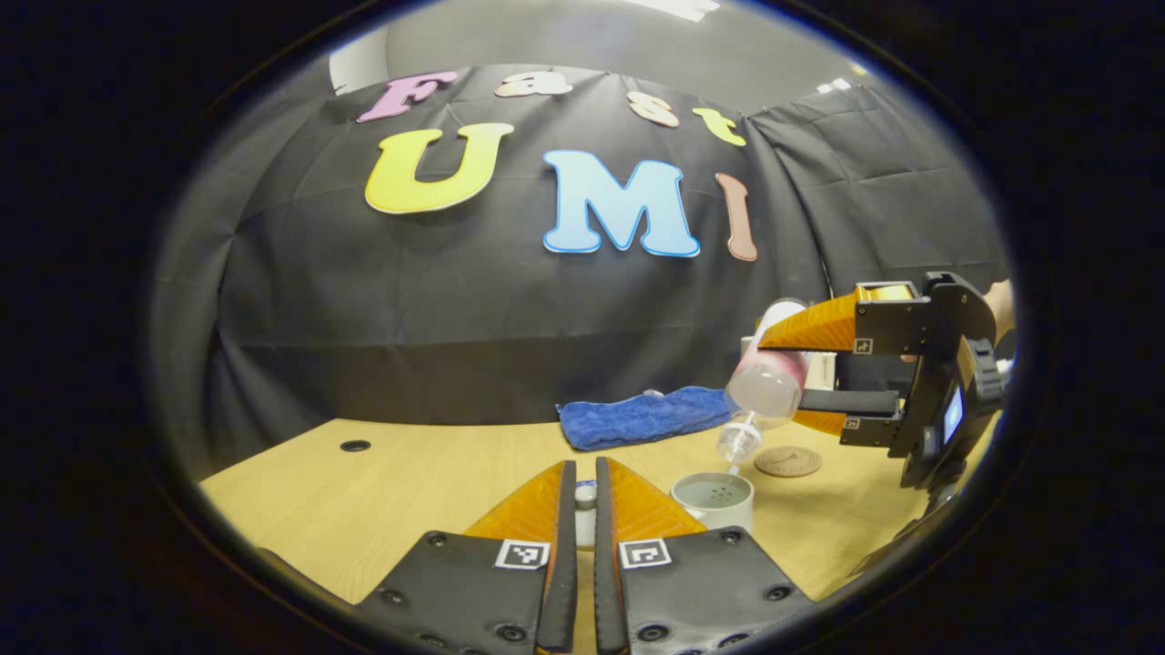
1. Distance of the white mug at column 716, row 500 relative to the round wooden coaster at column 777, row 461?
0.204 metres.
